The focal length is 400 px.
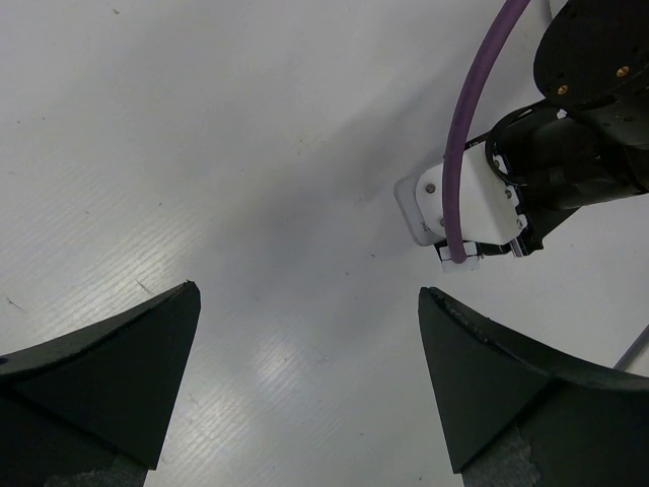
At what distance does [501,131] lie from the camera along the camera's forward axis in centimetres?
24.4

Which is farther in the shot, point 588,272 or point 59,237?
point 588,272

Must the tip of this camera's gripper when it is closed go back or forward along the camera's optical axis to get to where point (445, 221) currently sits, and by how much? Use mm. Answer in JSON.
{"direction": "forward", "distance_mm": 54}

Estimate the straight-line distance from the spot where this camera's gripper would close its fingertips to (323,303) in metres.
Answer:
0.19

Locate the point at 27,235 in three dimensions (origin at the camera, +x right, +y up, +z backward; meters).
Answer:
(-0.210, 0.007, -0.280)

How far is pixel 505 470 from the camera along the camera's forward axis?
0.08 m

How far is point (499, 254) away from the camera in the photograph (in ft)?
0.84

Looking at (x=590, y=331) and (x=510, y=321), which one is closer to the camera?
(x=510, y=321)

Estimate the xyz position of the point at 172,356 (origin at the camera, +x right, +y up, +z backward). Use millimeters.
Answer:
(-48, -35, -126)

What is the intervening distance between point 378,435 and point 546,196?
24.5cm

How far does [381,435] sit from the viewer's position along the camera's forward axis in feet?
1.16

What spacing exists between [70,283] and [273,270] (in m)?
0.15

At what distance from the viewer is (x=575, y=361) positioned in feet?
0.27

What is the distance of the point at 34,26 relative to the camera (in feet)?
0.92

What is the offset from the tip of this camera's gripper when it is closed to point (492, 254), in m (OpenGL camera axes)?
(0.117, 0.012, -0.111)

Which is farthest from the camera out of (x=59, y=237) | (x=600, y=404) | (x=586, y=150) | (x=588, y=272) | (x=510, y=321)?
(x=588, y=272)

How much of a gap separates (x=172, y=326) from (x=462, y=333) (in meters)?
0.09

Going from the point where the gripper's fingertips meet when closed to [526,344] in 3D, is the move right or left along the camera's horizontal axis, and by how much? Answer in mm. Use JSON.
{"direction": "right", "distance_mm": 53}

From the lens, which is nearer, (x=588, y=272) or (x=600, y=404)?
(x=600, y=404)

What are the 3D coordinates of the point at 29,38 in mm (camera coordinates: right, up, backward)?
(-208, 147, -278)

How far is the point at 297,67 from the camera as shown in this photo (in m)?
0.33

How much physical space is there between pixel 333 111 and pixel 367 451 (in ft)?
0.98

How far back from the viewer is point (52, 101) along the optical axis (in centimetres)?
28.2

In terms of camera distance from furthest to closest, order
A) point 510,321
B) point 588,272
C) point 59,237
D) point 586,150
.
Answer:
1. point 588,272
2. point 510,321
3. point 59,237
4. point 586,150

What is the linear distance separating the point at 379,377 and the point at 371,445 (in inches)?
2.40

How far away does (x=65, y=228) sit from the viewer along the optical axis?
0.29 m

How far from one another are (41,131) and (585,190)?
35.9 centimetres
